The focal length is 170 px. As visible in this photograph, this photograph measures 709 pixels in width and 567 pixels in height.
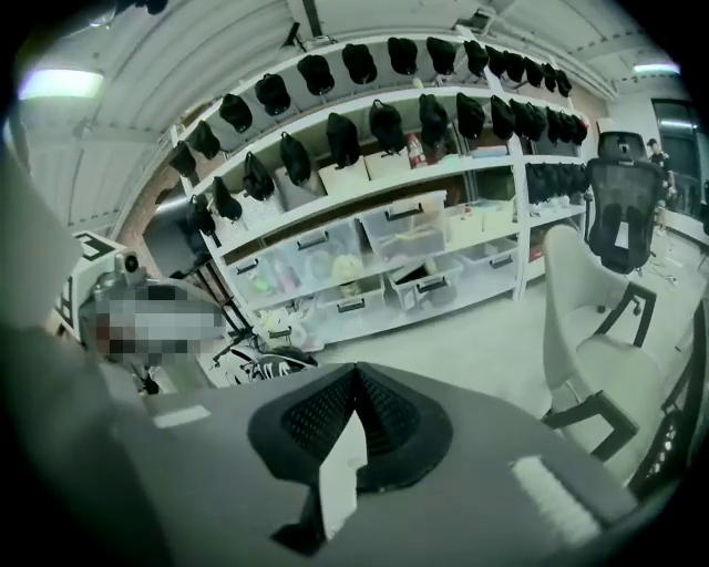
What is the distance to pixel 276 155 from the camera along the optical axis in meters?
0.760

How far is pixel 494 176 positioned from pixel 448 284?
1124mm

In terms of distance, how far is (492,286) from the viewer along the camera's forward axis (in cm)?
95.1

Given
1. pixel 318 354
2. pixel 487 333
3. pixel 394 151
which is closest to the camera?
pixel 394 151

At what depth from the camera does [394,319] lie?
3.564ft

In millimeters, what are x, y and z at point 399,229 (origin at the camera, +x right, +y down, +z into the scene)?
(204, -246, 767)

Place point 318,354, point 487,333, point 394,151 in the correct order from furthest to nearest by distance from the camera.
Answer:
point 318,354 → point 487,333 → point 394,151

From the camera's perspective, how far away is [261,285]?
37.56 inches

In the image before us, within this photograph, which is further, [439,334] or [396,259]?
[439,334]

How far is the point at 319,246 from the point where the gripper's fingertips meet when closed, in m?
0.772

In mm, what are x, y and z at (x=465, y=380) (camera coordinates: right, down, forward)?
(579, 529, 715)

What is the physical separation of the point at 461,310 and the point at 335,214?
1182 millimetres

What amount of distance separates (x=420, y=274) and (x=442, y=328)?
1.388ft

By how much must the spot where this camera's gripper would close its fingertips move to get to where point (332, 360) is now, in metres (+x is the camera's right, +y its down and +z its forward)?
(-0.172, 0.545, 1.069)

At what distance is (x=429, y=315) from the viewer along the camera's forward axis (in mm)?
1043

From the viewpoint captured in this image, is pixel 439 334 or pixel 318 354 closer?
pixel 439 334

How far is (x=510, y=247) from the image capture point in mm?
867

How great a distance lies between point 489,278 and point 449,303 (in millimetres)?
312

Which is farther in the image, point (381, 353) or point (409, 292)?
point (381, 353)

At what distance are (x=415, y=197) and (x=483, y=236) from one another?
52.4cm

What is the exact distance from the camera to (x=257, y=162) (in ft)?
2.151

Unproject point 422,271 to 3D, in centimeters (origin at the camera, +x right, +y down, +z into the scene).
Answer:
(46.8, -6.5, 113.7)

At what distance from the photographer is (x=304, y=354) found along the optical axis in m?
0.951

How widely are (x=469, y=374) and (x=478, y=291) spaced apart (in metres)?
0.539

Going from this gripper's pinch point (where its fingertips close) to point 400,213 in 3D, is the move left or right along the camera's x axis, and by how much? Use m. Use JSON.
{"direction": "right", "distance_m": 0.198}

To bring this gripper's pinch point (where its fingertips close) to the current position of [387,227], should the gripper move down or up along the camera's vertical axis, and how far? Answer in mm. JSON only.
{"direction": "up", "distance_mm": 305}

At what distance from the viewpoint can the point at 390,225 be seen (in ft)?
2.462
